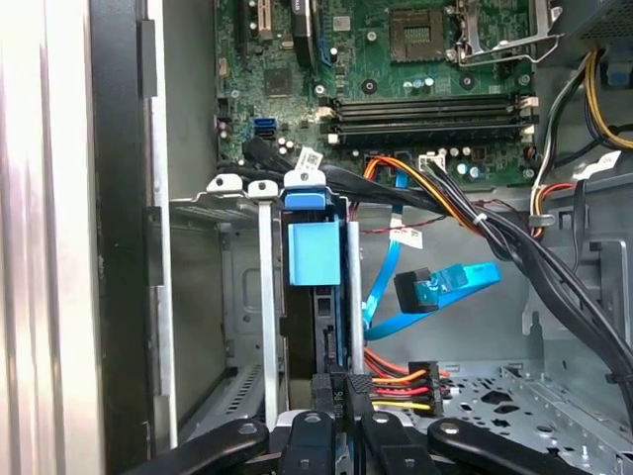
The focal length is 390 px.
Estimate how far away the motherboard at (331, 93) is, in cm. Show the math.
Real span ≈ 23.9 cm
Endpoints: (219, 93), (531, 93)
Span in the image = 531 − 219 = 312 px
Distance from the camera = focal length × real span / span in the image = 390 × 23.9 / 312 = 29.9 cm
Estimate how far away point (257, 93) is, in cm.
30.7
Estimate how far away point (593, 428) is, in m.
0.21
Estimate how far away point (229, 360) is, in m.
0.32
